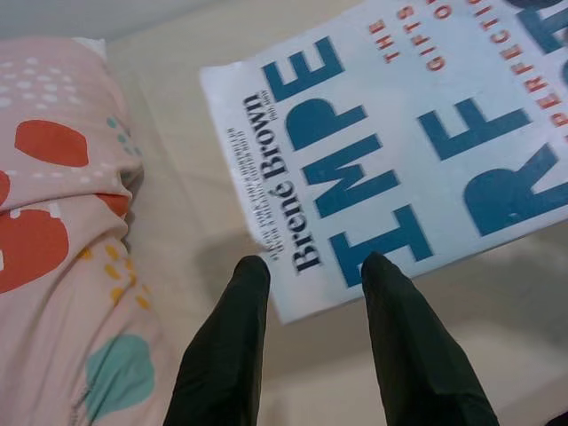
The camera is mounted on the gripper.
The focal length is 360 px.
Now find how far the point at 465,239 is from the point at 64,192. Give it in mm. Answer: I get 292mm.
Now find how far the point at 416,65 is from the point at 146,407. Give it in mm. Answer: I get 244mm.
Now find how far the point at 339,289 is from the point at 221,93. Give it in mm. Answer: I get 129mm.
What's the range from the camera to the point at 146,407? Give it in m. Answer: Roughly 0.214m.
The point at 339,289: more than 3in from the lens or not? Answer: Yes.
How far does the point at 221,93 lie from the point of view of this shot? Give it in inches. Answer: I'd say 8.2in.
